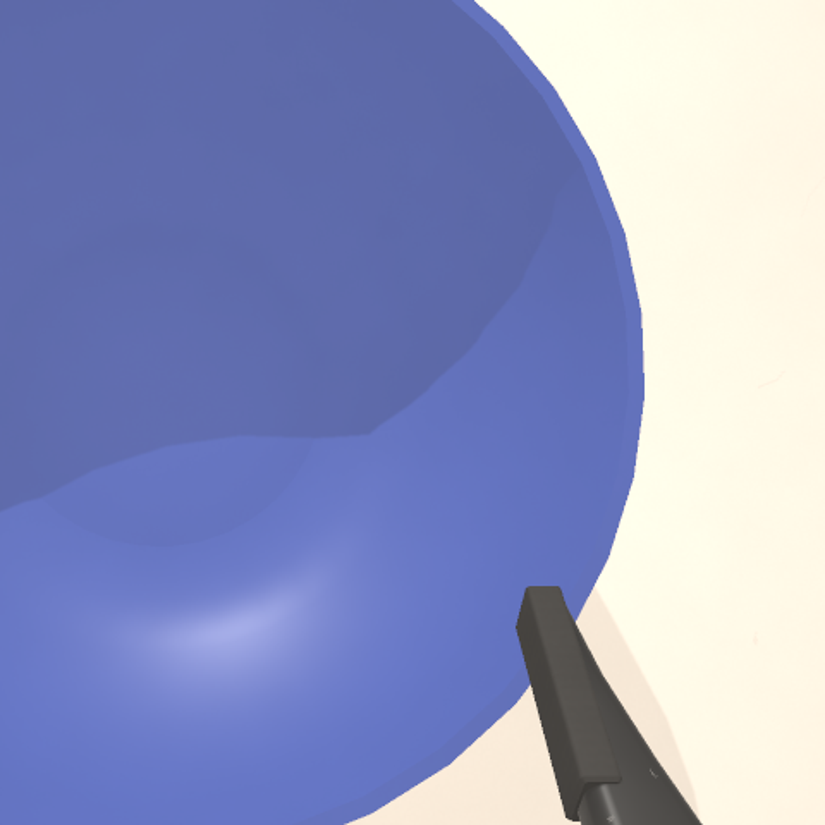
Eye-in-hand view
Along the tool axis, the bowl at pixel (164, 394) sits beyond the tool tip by 75mm.
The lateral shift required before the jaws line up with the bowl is 11mm to the left.
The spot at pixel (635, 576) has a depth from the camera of 218mm.
